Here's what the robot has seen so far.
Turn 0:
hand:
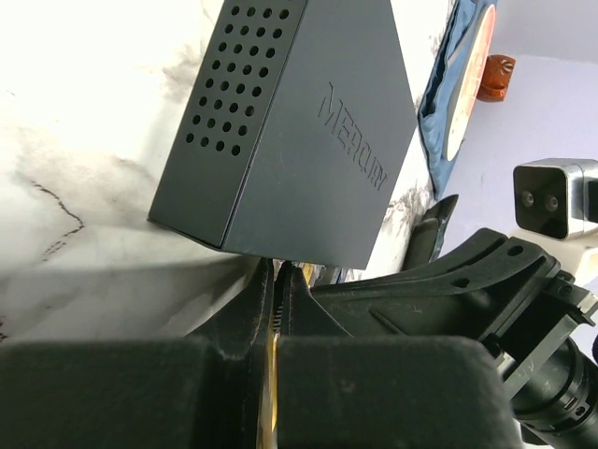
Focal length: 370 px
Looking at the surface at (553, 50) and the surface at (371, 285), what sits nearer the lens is the surface at (371, 285).
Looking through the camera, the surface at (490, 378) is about 3.1 centimeters away.
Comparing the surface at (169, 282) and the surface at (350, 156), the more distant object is the surface at (350, 156).
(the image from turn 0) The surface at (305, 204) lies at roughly 11.7 centimeters from the camera.
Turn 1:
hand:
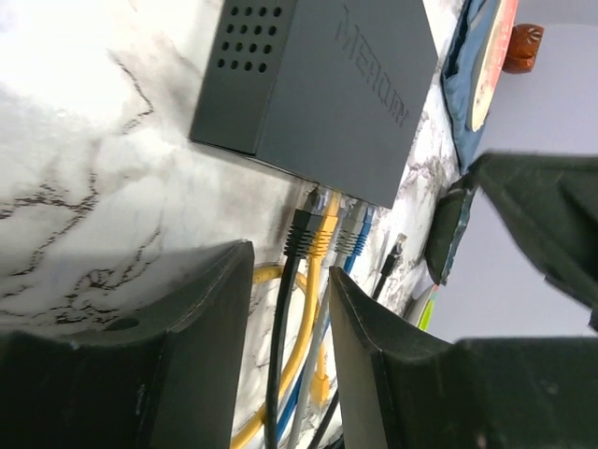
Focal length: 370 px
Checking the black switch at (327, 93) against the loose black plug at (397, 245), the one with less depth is the black switch.
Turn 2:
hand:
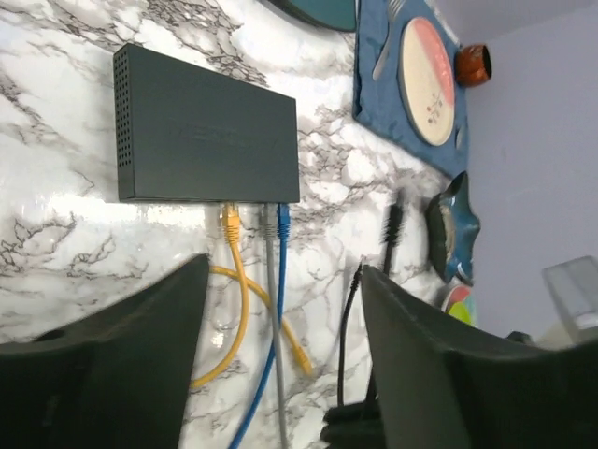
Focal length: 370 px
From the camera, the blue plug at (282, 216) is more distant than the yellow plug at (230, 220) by 4.5 centimeters.
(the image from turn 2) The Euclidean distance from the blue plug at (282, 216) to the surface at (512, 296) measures 58.9 centimeters.
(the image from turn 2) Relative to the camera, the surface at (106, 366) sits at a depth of 7.0 centimeters.
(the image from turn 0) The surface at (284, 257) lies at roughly 11.7 centimeters from the camera.
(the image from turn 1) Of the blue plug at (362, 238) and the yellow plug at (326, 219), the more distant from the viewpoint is the blue plug.
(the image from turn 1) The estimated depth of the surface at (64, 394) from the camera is 4.0 centimeters.
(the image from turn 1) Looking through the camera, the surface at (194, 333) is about 8.0 centimeters away.
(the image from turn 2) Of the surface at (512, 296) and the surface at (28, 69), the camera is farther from the surface at (512, 296).
